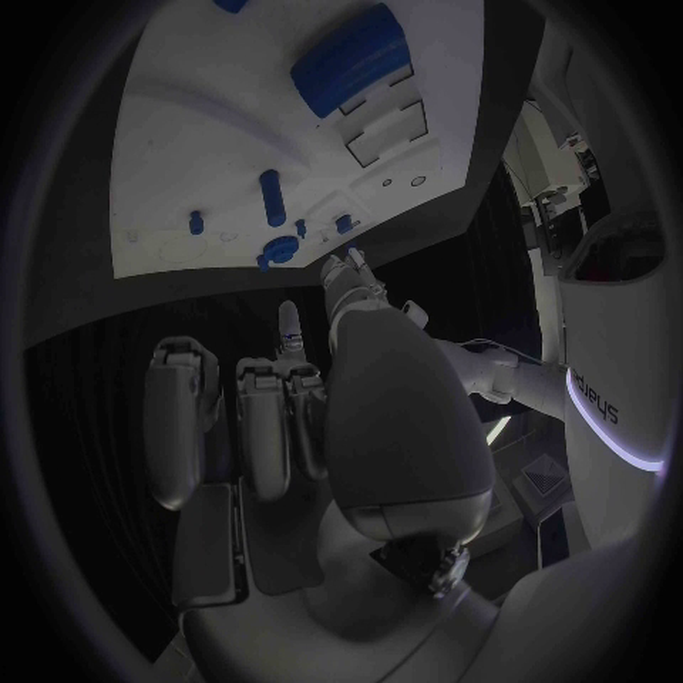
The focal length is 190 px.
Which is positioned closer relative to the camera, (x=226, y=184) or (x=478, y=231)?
(x=226, y=184)

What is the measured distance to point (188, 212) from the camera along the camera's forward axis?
0.402ft

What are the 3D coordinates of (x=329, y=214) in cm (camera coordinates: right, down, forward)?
(-1.2, -14.5, 25.2)

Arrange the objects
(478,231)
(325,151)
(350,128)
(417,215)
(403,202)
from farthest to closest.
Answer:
(478,231) → (417,215) → (403,202) → (325,151) → (350,128)

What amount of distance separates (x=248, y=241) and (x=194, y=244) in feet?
0.254

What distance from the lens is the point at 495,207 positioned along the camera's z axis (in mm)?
932

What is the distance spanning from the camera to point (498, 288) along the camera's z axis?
1.019 meters

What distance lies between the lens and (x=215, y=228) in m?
0.170

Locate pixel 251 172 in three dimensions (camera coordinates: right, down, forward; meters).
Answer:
(-0.069, -0.106, 0.120)

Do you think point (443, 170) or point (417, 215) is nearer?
point (443, 170)

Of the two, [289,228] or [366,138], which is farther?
[289,228]

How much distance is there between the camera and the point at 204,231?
0.537ft

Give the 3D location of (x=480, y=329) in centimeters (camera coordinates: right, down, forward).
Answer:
(100.2, -6.0, 112.7)

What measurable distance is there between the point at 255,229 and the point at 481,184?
1.267 feet

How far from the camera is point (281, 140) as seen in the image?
0.109m

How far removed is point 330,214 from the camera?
0.253 m

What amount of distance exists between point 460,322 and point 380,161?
4.222 feet

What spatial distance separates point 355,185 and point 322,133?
91 millimetres

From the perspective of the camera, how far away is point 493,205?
37.09 inches

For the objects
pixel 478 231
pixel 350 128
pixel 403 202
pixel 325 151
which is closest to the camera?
pixel 350 128

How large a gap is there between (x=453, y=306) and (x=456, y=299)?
1.85 inches

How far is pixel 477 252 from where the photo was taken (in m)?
1.073

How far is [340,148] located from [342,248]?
27.5cm
